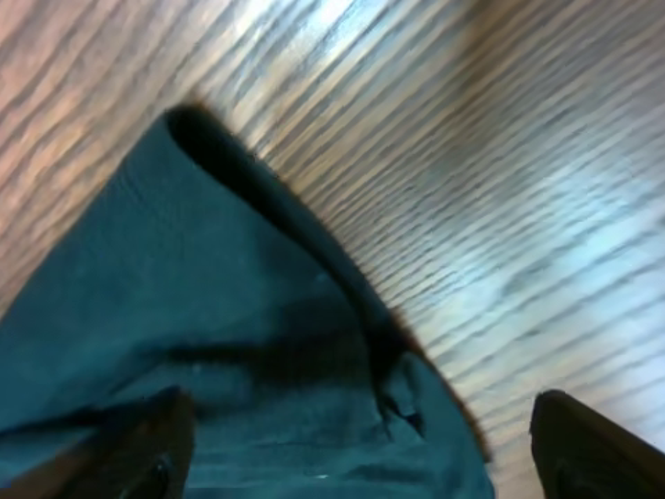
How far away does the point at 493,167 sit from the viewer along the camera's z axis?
0.367ft

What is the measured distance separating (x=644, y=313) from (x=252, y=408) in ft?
0.44

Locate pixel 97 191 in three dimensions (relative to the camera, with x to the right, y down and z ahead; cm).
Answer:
(-7.2, -1.8, 14.2)

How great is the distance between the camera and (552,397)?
0.277 ft

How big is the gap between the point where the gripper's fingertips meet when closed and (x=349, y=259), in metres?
0.05

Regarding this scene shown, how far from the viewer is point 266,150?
0.402 feet

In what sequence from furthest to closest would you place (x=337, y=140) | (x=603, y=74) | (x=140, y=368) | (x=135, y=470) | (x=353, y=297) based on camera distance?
(x=140, y=368) → (x=353, y=297) → (x=337, y=140) → (x=603, y=74) → (x=135, y=470)

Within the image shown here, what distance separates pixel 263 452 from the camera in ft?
0.59

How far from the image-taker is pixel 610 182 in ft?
0.35

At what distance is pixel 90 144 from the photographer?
133 mm

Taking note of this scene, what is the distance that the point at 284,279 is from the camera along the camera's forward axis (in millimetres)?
142

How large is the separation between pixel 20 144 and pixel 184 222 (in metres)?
0.05

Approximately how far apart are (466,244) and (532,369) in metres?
0.06

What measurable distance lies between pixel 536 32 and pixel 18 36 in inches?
5.01

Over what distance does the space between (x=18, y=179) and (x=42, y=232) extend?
0.063 feet

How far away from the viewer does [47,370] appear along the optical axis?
18.1cm

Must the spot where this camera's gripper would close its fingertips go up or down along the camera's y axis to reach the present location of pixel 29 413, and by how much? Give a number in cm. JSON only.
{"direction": "down", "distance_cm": 3.5}

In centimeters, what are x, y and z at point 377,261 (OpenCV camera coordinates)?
(1.4, 0.4, 13.5)

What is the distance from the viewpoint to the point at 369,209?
4.96 inches

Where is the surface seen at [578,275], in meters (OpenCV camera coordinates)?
(0.071, 0.007, 0.124)

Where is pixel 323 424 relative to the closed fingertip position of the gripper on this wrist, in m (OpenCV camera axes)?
(-0.009, 0.030, 0.070)

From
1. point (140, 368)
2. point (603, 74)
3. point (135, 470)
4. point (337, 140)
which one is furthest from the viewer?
point (140, 368)

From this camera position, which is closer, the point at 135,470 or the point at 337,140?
the point at 135,470

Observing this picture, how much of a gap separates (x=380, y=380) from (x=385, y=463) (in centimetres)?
4.4

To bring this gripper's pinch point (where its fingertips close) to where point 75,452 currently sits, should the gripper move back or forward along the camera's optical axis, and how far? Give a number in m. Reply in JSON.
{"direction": "back", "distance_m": 0.028}

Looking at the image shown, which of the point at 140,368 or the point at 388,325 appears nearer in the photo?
the point at 388,325

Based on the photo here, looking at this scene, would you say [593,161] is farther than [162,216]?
No
